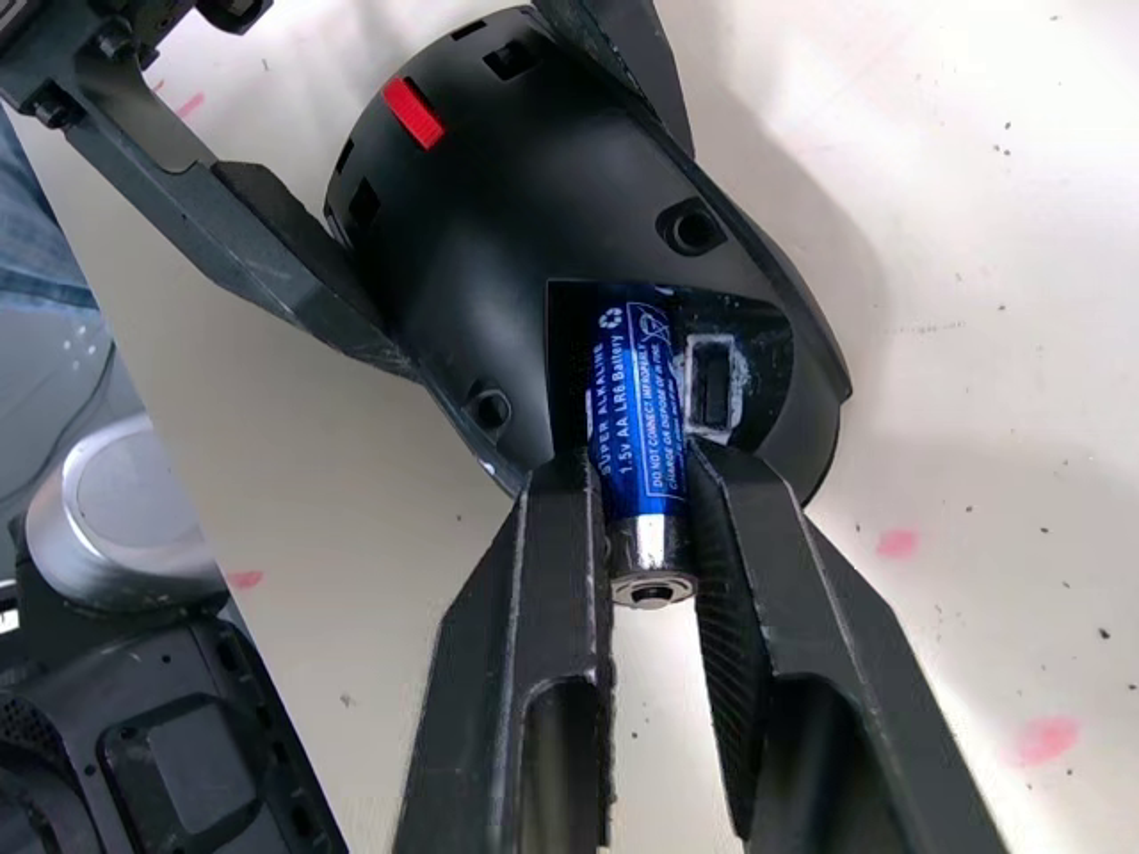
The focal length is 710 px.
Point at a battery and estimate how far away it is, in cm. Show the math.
Location: (634, 422)
Edges: (591, 457), (683, 450)
Apparent span = sqrt((683 - 591)^2 + (457 - 450)^2) = 92 px
Actual span ≈ 1.3 cm
Depth = focal length * actual span / apparent span = 710 * 1.3 / 92 = 10.0 cm
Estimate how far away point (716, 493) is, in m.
0.084
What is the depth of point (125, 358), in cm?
16.7
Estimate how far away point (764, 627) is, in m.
0.062
